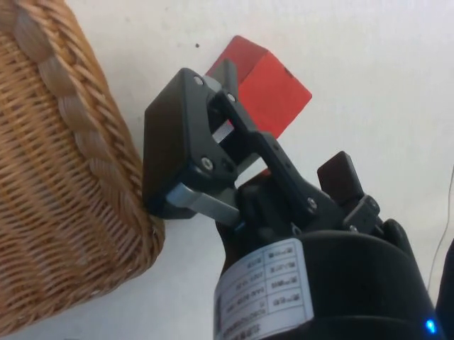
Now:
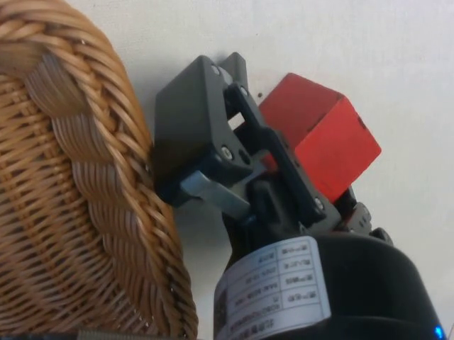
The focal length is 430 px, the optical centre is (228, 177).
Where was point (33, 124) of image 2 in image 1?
[24, 68]
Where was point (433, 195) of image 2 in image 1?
[395, 131]
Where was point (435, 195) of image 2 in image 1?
[397, 131]
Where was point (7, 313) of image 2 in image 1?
[20, 222]
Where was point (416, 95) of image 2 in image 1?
[365, 37]
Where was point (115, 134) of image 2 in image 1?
[74, 66]
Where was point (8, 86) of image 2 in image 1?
[3, 38]
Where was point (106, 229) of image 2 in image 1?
[89, 153]
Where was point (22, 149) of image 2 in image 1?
[18, 88]
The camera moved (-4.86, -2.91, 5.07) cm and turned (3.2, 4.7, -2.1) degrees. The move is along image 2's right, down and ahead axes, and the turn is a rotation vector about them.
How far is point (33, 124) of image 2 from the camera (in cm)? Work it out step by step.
Same point in image 1: (24, 68)
Lens distortion: small
With the camera's turn undone = (24, 68) rotated by (-3.2, -4.7, 2.1) degrees = (-14, 81)
Disparity in x = -14 − 33 = -47 px
Pixels from centre = -14 − 228 = -242 px
Depth = (focal length × move right − pixels from centre × move ahead) / disparity = (430 × (-4.86) − (-242) × 5.07) / (-47) = (-2089.8 − (-1226.94)) / (-47) = -862.86 / (-47) = 18.4 cm
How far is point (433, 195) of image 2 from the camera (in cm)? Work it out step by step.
Same point in image 1: (395, 131)
Lens distortion: small
With the camera's turn undone = (395, 131) rotated by (-3.2, -4.7, 2.1) degrees = (356, 161)
Disparity in x = 356 − 433 = -77 px
Pixels from centre = 356 − 228 = 128 px
Depth = (focal length × move right − pixels from centre × move ahead) / disparity = (430 × (-4.86) − 128 × 5.07) / (-77) = (-2089.8 − 648.96) / (-77) = -2738.76 / (-77) = 35.6 cm
